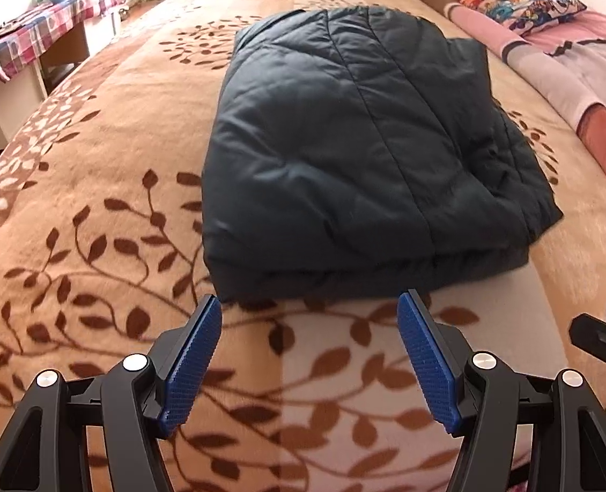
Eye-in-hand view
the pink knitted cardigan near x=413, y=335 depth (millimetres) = No pink knitted cardigan in this image.
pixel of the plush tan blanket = x=89, y=208
